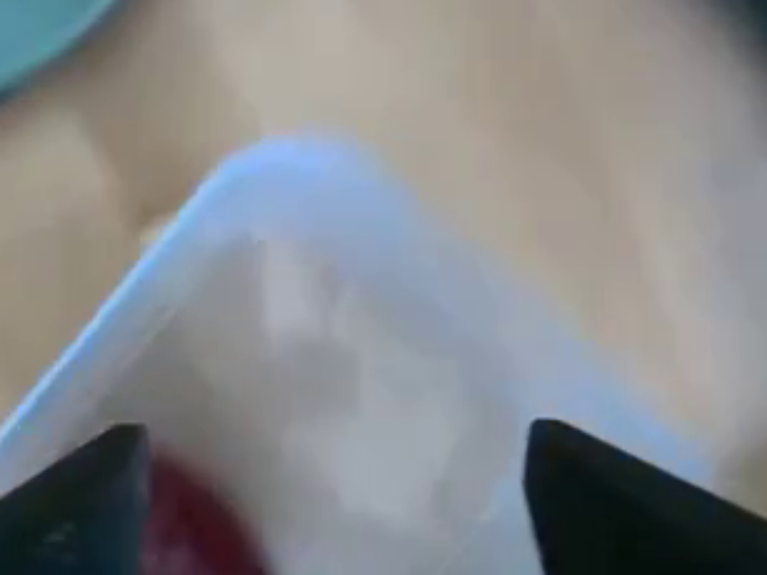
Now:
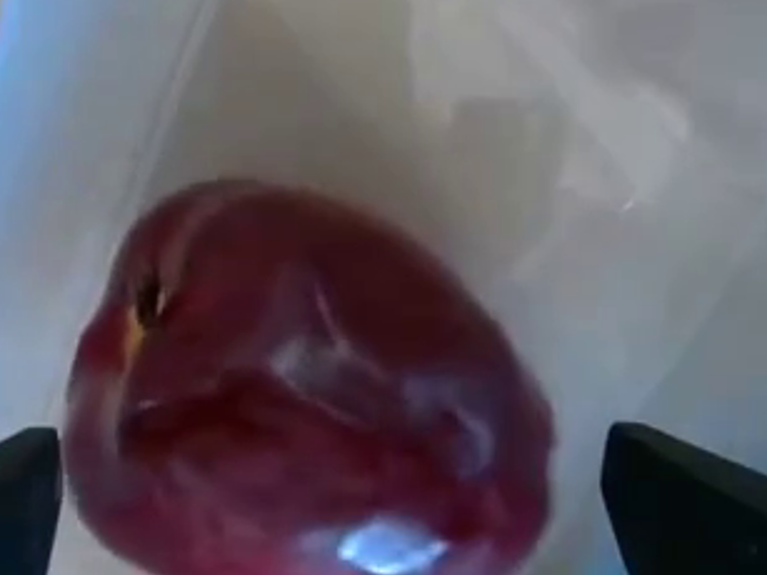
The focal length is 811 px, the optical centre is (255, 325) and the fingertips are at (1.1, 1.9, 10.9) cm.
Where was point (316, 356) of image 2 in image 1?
[162, 554]
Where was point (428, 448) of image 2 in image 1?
out of view
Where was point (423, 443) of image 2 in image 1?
out of view
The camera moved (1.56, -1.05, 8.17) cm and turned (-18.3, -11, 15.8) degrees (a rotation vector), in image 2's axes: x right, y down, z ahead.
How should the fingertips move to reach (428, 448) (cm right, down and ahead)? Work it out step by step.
In image 1: out of view, so can't triangulate
Estimated depth ≈ 11.4 cm
Right of the camera = (x - centre x) * depth / focal length = (428 - 255) * 11.4 / 811 = 2.4 cm
Down from the camera = (y - centre y) * depth / focal length = (448 - 325) * 11.4 / 811 = 1.7 cm
Offset = (right, down, depth) - fingertips = (2.4, 1.7, 11.4) - (1.1, 1.9, 10.9) = (1.3, -0.2, 0.5) cm
Between the fingers? yes
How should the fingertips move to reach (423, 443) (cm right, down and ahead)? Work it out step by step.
In image 1: out of view, so can't triangulate
Estimated depth ≈ 11.4 cm
Right of the camera = (x - centre x) * depth / focal length = (423 - 255) * 11.4 / 811 = 2.4 cm
Down from the camera = (y - centre y) * depth / focal length = (443 - 325) * 11.4 / 811 = 1.7 cm
Offset = (right, down, depth) - fingertips = (2.4, 1.7, 11.4) - (1.1, 1.9, 10.9) = (1.3, -0.2, 0.5) cm
Between the fingers? maybe
